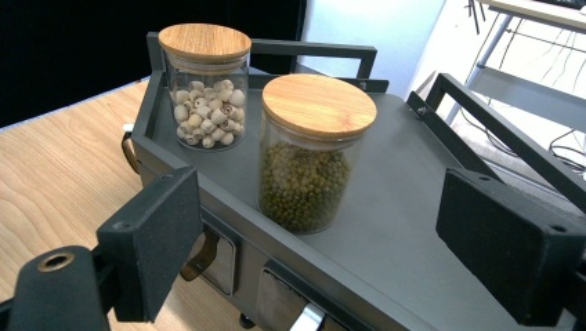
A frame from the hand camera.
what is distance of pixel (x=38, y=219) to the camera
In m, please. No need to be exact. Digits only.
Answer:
0.33
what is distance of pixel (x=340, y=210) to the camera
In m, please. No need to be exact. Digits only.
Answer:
0.23
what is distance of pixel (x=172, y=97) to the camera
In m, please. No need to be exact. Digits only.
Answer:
0.24
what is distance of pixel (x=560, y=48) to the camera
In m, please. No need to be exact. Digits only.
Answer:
1.62
